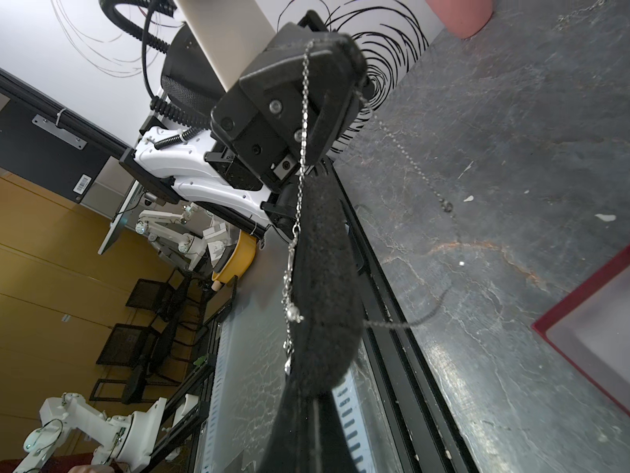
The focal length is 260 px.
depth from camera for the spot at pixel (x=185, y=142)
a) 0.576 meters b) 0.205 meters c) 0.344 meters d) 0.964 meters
c)
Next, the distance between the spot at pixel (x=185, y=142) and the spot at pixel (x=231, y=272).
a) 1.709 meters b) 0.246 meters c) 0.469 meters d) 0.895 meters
c)
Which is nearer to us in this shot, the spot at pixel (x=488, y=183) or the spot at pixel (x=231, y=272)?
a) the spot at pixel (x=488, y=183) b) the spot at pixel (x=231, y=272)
a)
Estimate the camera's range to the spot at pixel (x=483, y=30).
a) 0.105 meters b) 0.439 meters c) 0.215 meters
b)
